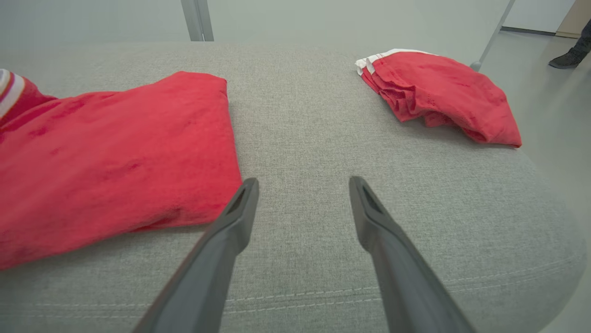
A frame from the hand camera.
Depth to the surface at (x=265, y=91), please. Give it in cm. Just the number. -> 28.2
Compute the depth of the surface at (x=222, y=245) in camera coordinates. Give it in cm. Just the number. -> 7.5
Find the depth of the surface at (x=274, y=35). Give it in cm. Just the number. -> 74.5
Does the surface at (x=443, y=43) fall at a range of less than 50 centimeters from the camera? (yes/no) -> No.
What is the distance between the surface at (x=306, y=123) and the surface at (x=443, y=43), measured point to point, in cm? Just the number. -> 83.4
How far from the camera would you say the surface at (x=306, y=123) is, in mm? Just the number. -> 245
